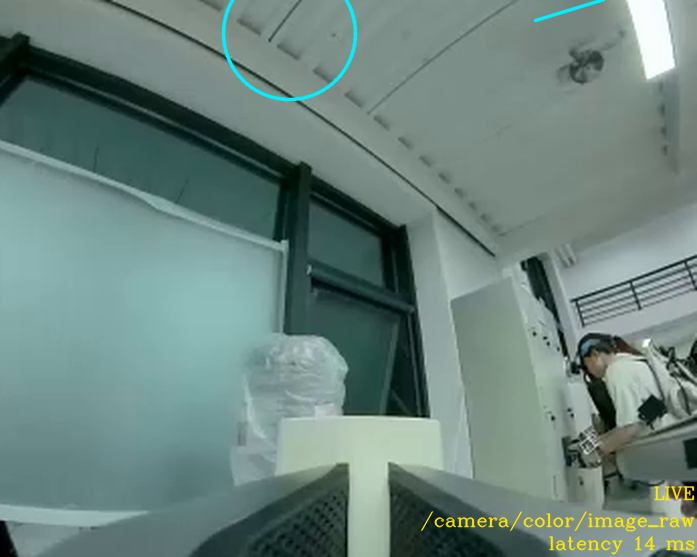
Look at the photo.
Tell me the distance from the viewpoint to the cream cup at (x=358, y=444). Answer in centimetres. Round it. Around 10 centimeters.
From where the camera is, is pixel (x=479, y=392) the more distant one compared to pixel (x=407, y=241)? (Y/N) N.
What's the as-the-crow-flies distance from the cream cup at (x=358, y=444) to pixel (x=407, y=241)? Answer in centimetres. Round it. Around 227 centimeters.
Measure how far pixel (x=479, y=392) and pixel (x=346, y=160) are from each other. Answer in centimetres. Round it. Around 158 centimeters.
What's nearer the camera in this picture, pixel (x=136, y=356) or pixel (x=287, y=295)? Pixel (x=136, y=356).
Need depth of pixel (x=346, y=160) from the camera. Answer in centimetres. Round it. Around 185 centimeters.
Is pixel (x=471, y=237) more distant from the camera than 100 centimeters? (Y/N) Y.
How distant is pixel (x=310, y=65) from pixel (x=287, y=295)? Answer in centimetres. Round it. Around 133 centimeters.
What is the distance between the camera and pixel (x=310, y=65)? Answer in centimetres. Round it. Around 161 centimeters.
